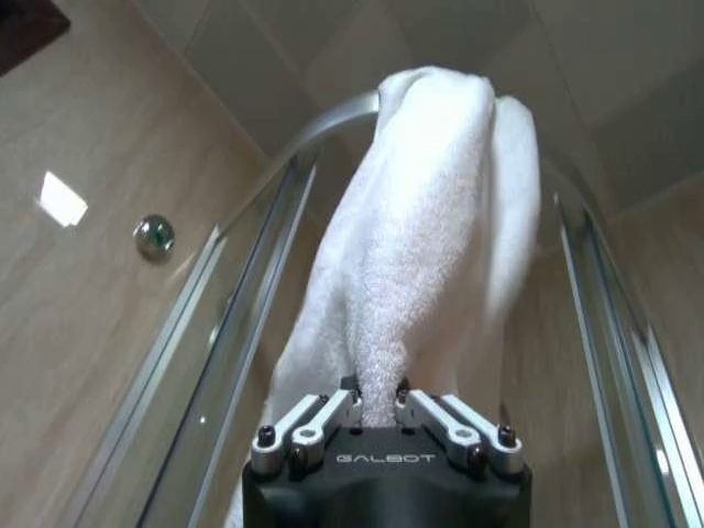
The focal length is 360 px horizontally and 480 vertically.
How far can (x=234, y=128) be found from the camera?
1.274m

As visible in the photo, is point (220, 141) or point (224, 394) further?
point (220, 141)

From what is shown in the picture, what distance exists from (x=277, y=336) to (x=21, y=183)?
693 millimetres

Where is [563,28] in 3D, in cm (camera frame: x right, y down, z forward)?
(53.4, -46.3, 92.0)

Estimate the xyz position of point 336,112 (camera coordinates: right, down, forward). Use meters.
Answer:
(-0.043, -0.249, 0.768)

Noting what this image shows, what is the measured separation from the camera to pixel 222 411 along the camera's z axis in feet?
1.645

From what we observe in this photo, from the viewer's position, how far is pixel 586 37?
3.024 feet

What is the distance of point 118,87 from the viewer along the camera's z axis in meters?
1.017

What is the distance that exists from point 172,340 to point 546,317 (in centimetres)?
111.0

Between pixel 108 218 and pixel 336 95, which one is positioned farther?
pixel 336 95

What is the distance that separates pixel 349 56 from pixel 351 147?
0.752 feet

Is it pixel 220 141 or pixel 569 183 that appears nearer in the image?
pixel 569 183

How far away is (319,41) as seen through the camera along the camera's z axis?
106.3 cm

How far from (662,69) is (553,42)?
10.99 inches

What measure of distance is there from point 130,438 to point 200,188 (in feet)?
1.897

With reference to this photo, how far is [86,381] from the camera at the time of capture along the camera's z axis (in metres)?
0.772

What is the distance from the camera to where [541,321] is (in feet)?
3.832

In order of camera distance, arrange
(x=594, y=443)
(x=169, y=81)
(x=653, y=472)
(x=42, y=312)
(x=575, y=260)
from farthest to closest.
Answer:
1. (x=169, y=81)
2. (x=594, y=443)
3. (x=42, y=312)
4. (x=575, y=260)
5. (x=653, y=472)

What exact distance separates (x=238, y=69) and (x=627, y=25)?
109.8 centimetres

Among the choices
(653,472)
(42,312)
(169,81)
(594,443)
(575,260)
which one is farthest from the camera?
(169,81)

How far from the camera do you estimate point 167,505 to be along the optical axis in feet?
1.444

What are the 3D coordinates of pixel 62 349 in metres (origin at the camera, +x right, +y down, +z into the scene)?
(-0.644, 0.134, 0.778)

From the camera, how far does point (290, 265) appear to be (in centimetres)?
128.5
